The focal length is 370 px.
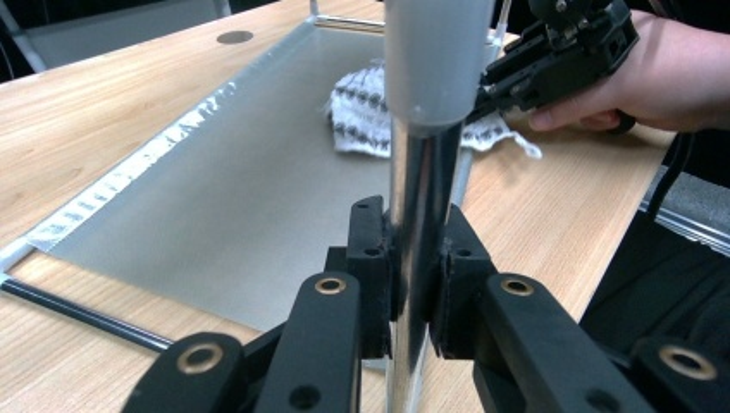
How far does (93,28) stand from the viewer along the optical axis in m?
1.359

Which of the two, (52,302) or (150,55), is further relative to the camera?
(150,55)

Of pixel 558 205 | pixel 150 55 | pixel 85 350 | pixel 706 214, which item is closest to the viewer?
pixel 85 350

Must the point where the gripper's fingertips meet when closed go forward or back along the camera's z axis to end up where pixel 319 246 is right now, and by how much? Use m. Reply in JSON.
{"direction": "forward", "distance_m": 0.130}

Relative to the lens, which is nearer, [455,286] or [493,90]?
[455,286]

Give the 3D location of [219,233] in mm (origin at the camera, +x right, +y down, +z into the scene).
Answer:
(-98, 18, 253)

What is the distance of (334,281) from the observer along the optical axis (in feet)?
0.246

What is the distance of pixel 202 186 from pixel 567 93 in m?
0.278

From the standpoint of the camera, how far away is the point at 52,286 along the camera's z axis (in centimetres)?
22.4

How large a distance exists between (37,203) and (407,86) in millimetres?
335

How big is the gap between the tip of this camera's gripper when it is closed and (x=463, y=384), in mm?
109

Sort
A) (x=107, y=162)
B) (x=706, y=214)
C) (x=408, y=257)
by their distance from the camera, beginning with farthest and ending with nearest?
(x=706, y=214), (x=107, y=162), (x=408, y=257)

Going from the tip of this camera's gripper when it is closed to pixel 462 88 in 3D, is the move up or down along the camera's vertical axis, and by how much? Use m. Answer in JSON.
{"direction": "up", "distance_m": 0.024}

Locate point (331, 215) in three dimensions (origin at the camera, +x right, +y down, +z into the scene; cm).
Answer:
(-2.3, 0.7, 26.3)

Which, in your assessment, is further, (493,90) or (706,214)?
(706,214)

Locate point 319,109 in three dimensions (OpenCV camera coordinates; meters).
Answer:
(-0.044, -0.096, 0.370)

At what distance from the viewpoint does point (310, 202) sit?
0.896 ft

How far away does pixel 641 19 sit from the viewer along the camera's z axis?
257 mm

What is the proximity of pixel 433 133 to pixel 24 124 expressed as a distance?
18.00 inches

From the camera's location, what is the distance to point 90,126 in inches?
13.99

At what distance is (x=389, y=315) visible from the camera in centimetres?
8.5

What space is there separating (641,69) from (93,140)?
444mm

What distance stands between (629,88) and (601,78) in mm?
22

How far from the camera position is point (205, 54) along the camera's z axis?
47.5cm

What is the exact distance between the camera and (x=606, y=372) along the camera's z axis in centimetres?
5.1

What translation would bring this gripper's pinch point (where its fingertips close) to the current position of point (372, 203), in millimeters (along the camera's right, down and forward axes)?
(-8, -7, 2)

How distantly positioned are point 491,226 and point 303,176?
5.72 inches
